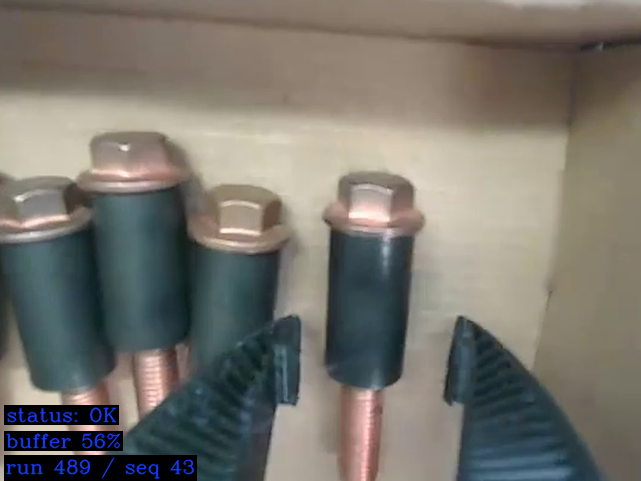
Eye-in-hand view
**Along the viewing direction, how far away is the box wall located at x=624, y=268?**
104 millimeters

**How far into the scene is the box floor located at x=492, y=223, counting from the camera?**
124 millimeters

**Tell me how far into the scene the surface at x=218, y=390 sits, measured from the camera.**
100 millimeters

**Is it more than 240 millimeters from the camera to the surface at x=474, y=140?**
no

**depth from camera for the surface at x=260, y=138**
121 millimeters

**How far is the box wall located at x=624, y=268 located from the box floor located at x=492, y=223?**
29 millimeters

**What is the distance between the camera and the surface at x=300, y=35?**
114 millimeters

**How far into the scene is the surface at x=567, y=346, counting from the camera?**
123 millimeters

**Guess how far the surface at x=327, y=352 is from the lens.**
120 millimeters

